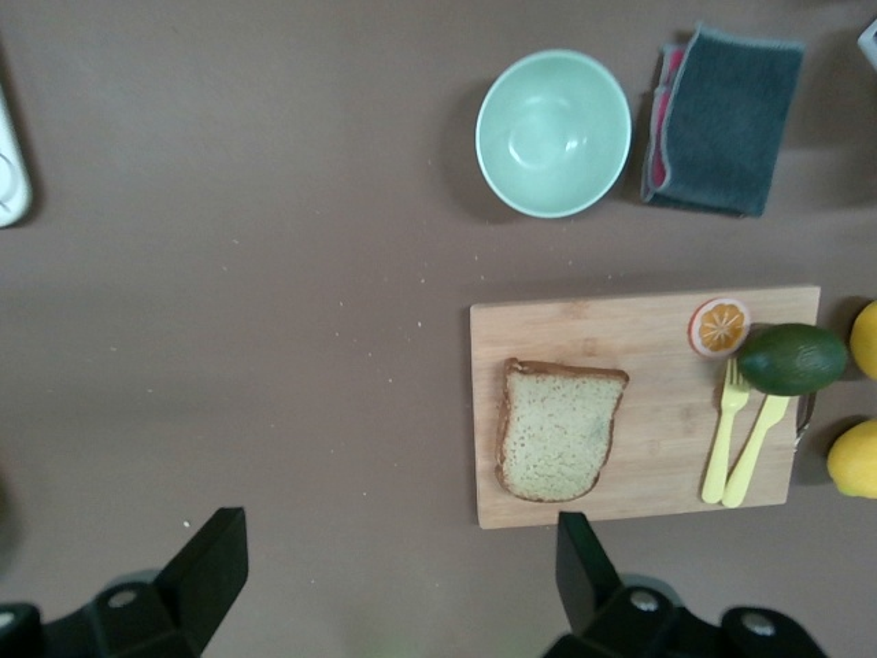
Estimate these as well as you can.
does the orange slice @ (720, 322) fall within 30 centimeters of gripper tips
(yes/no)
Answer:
no
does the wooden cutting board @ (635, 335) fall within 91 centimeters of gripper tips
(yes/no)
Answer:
yes
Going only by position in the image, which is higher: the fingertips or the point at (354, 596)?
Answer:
the fingertips
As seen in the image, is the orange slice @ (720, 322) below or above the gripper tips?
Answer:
above
